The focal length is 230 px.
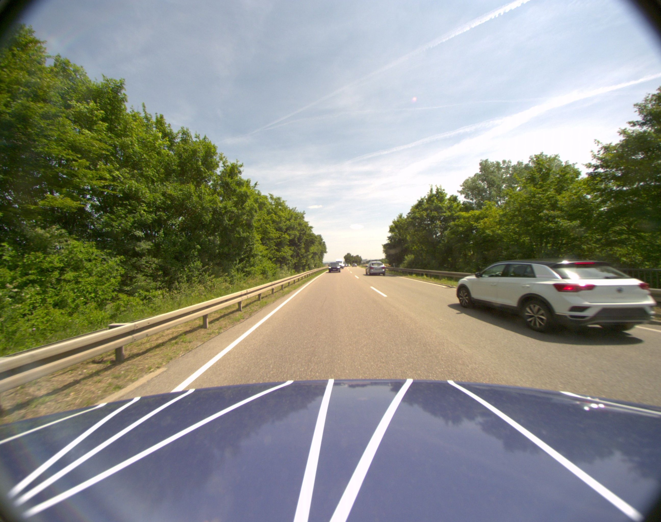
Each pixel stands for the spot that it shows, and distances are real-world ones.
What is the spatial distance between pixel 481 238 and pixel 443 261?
535cm

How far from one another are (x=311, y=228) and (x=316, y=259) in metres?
16.0

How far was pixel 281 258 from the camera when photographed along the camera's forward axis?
23.6 meters

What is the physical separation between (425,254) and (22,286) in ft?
93.9

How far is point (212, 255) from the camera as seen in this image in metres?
11.5

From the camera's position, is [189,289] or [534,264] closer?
[189,289]

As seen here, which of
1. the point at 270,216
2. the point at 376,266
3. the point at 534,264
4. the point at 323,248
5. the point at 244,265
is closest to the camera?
the point at 534,264

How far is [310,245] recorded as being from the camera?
34.8 m

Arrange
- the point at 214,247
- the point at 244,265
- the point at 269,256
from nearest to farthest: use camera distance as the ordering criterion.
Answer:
the point at 214,247 → the point at 244,265 → the point at 269,256

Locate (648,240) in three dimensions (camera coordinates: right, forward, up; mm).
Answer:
(12815, 9395, 929)

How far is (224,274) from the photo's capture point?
1313 centimetres

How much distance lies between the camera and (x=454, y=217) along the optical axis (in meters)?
23.1

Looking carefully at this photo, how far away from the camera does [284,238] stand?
23684 millimetres

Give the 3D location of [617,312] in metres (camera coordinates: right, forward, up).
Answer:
(4.27, 3.47, -0.72)

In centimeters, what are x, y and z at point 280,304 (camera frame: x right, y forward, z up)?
(-218, 984, -171)

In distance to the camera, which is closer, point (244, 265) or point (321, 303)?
point (321, 303)

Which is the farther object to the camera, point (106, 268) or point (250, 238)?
point (250, 238)

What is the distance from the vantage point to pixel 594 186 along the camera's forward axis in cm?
938

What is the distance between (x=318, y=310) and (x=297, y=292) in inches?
214

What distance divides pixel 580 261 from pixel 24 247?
20864mm

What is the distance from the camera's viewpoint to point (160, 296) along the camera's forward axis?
337 inches

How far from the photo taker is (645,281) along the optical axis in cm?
329

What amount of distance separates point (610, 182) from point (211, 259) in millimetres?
17299
